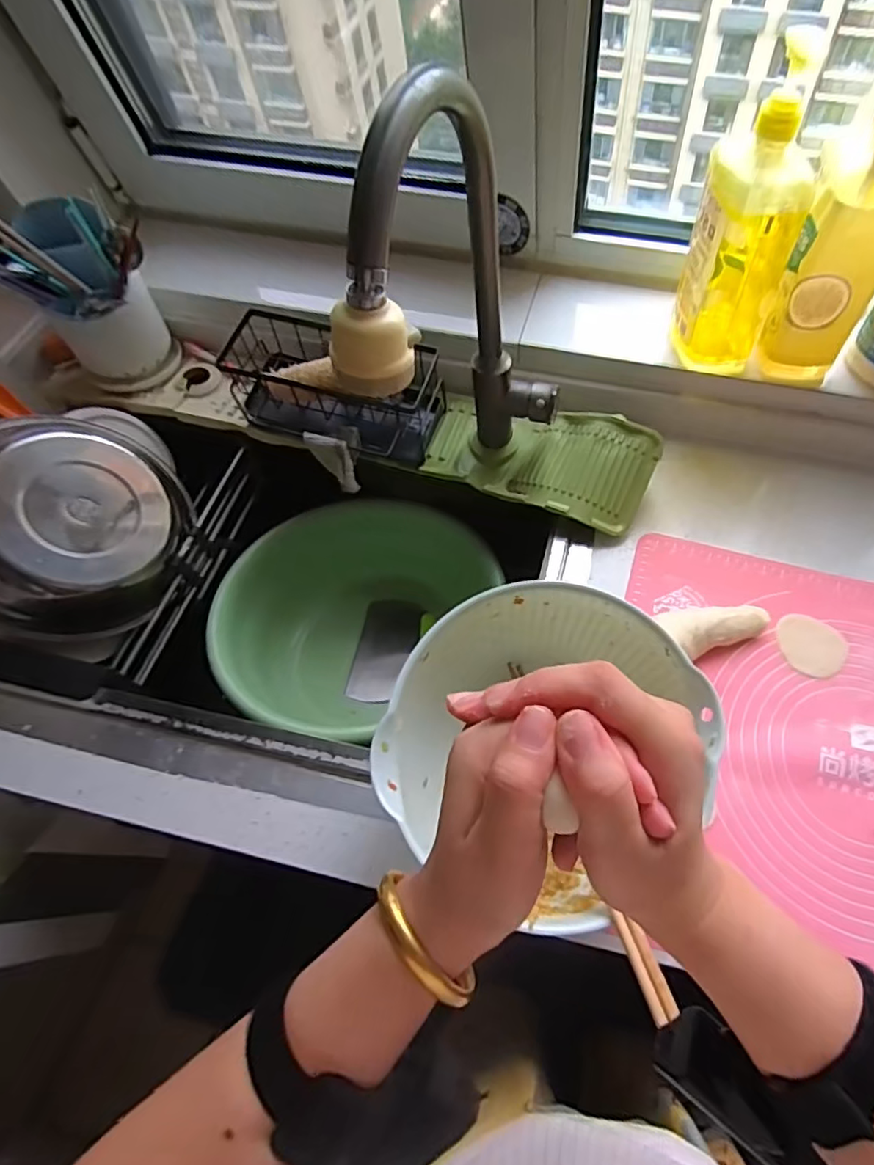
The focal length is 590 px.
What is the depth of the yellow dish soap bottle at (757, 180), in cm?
57.4
